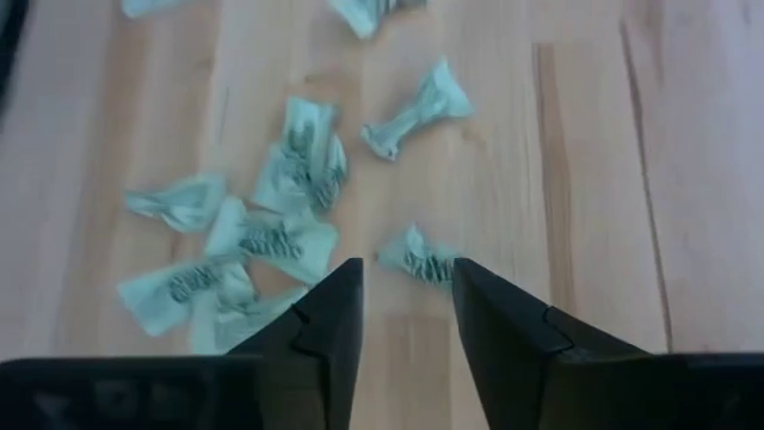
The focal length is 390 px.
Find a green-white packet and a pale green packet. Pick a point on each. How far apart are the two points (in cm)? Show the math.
Green-white packet: at (303, 174), depth ≈ 19.5 cm
Pale green packet: at (186, 203), depth ≈ 19.8 cm
Difference across the image ≈ 6.2 cm
Depth difference = 19.8 - 19.5 = 0.3 cm
Distance = sqrt(difference across the image^2 + depth difference^2) = sqrt(6.2^2 + 0.3^2) = 6.2 cm
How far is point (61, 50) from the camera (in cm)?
24.4
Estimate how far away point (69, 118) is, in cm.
23.0
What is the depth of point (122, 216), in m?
0.208
